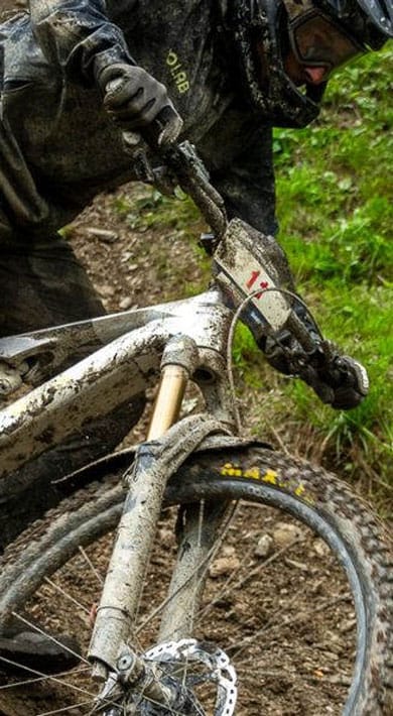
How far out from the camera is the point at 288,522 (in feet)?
17.2

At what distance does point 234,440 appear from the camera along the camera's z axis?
3.39 meters

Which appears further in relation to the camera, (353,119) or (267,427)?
(353,119)

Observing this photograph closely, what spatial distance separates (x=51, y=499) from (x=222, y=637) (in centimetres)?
77

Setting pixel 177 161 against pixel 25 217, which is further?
pixel 25 217

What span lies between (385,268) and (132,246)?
1459 millimetres

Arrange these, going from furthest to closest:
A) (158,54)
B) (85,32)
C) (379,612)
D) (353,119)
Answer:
(353,119)
(158,54)
(85,32)
(379,612)

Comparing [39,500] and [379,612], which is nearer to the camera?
[379,612]

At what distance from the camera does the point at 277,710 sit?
417 centimetres

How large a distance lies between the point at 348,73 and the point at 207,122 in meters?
3.31

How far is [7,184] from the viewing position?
417cm

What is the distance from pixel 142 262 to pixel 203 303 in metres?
3.18

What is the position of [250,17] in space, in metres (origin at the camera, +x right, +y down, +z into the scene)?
(0.16, -1.01, 3.97)

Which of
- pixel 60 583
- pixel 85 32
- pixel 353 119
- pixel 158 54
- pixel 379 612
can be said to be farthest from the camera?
pixel 353 119

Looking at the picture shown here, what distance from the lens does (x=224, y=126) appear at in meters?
4.40

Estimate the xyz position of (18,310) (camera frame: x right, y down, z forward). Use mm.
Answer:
(-627, -169, 4703)

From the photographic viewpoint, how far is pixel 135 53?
4.14 metres

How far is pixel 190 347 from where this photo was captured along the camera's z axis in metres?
3.46

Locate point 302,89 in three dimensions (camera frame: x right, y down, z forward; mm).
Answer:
(337, -852, 4234)

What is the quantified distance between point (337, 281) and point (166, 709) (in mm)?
3344

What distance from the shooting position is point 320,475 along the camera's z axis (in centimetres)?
329

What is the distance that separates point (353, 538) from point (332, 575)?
1.87 metres

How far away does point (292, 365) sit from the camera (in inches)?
149
